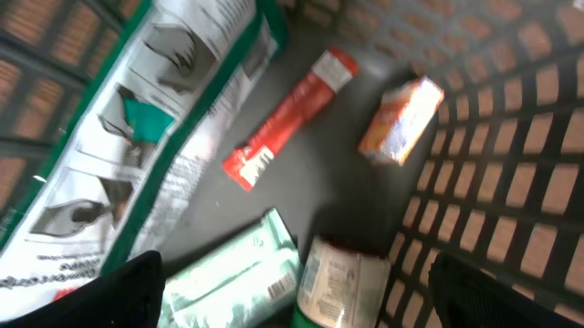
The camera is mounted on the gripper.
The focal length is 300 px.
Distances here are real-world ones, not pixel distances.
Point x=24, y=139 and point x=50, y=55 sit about 3.7 cm from each other.
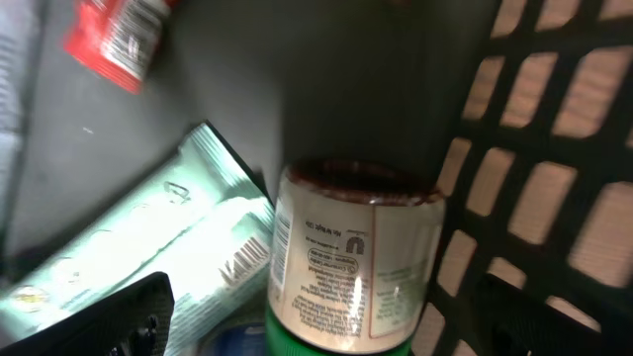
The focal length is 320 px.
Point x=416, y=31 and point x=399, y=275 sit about 11.0 cm from each other.
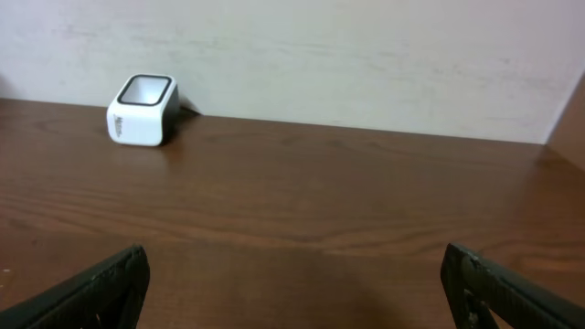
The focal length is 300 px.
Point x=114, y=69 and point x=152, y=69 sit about 7.6 cm from each other.
